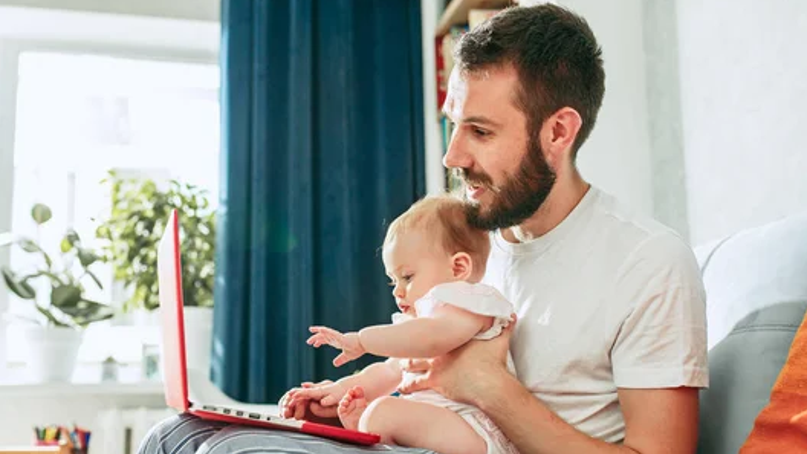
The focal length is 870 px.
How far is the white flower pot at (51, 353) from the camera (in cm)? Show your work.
Edges: (49, 324), (49, 382)
Physical span ≈ 20.4 cm
Span in the image = 382 - 324 = 58 px
Distance from the camera = focal length · physical span / span in the image = 870 · 20.4 / 58 = 306.0 cm
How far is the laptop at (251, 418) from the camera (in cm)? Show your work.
Edges: (171, 210), (379, 442)
Physical span ≈ 38.3 cm
Span in the image = √((379 - 171)² + (442 - 210)²) = 312 px
Distance from the camera = focal length · physical span / span in the image = 870 · 38.3 / 312 = 106.8 cm
